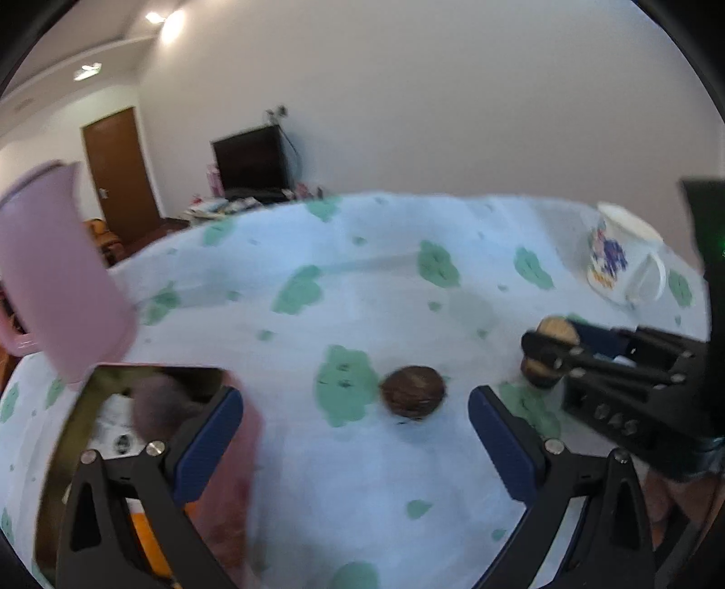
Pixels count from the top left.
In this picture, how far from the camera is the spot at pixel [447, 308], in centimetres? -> 23.9 centimetres
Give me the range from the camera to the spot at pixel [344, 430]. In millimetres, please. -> 160 millimetres
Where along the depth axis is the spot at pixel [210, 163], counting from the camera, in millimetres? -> 1981 millimetres
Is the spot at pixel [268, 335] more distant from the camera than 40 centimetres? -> no
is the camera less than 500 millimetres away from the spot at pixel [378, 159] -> no
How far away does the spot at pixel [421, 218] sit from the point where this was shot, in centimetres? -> 29.8 centimetres
